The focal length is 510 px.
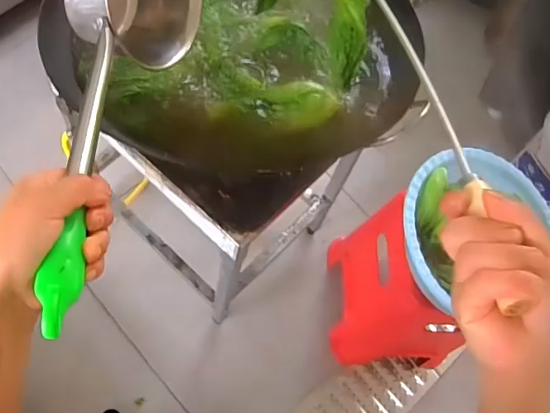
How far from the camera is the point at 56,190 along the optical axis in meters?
0.292

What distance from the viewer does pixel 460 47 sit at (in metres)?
2.172

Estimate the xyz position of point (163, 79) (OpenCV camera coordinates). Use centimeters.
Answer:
(-16.2, -19.5, 74.1)

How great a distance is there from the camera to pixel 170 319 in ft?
4.451

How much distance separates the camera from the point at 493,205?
27.8 cm

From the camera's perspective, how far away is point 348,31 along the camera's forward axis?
66.7cm

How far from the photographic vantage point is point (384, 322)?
1.163m

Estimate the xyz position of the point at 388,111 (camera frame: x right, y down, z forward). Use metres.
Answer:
(0.180, -0.149, 0.775)

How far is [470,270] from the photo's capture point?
272 millimetres

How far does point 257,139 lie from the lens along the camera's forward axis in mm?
724

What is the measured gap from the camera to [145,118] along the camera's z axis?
70.8 centimetres

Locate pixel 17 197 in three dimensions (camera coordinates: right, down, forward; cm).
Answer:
(-15.8, -0.8, 28.6)
